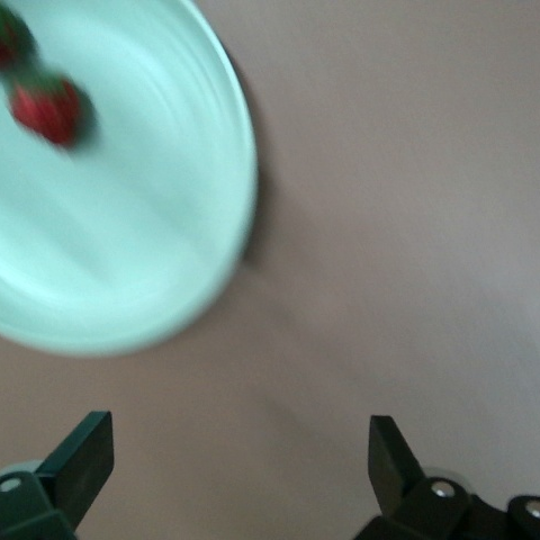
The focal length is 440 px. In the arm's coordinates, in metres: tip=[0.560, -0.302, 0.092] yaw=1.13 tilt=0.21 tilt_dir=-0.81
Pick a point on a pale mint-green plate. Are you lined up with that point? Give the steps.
Pale mint-green plate: pixel (89, 250)
Where the gripper would land: (263, 334)
Error right in the image ≈ -0.095 m
Error up in the image ≈ 0.052 m
Image right, in the arm's axes = (cos(yaw), sin(yaw)) = (cos(1.13), sin(1.13)) = (0.427, 0.904)
Image up, in the arm's axes = (-sin(yaw), cos(yaw)) = (-0.904, 0.427)
Move = error right × image right + error up × image up = -0.095 × (0.427, 0.904) + 0.052 × (-0.904, 0.427) = (-0.088, -0.064) m
Goal = tip + move = (0.560, -0.302) + (-0.088, -0.064) = (0.472, -0.366) m
Distance to move = √((-0.088)² + (-0.064)²) = 0.109 m
Lined up (within 0.02 m)? 0.109 ≥ 0.02, so no
